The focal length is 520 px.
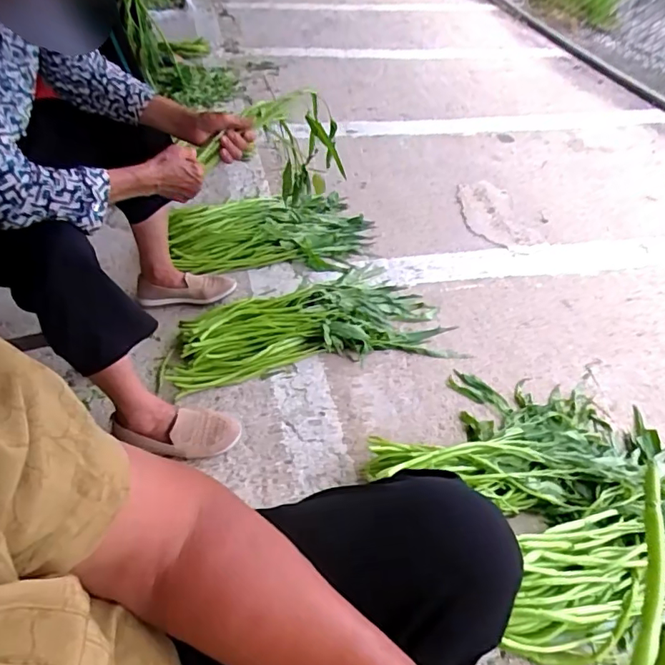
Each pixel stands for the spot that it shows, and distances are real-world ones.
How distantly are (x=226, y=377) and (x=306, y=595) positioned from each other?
0.785 m

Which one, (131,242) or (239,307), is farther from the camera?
(131,242)

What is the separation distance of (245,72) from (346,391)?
2.107 m

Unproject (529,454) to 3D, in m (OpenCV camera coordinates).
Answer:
(0.332, 0.206, 0.877)

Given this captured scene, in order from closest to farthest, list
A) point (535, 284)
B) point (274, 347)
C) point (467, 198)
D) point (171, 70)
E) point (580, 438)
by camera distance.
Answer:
1. point (580, 438)
2. point (274, 347)
3. point (535, 284)
4. point (467, 198)
5. point (171, 70)

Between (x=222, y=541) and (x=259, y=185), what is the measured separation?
1541 mm

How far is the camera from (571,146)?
192.9 centimetres

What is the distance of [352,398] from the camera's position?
1021 mm

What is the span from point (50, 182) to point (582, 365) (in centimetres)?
101.9

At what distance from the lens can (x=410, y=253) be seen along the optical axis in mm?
1426

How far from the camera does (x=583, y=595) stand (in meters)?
0.696

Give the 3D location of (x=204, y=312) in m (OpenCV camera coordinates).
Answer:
(-0.295, -0.045, 1.194)

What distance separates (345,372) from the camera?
1069mm

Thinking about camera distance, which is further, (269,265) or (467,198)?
(467,198)

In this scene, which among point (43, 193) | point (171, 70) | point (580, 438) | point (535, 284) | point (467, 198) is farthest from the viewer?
point (171, 70)

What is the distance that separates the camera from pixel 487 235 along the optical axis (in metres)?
1.482

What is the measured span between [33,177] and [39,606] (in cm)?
58.7

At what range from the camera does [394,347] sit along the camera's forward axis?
1.121 meters

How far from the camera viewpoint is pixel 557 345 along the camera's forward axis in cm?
113.4

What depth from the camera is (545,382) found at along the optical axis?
105.7 centimetres

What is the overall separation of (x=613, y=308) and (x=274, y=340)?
0.807m

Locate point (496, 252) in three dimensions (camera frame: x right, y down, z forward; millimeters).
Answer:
(447, -219, 1417)

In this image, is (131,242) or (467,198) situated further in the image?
(467,198)
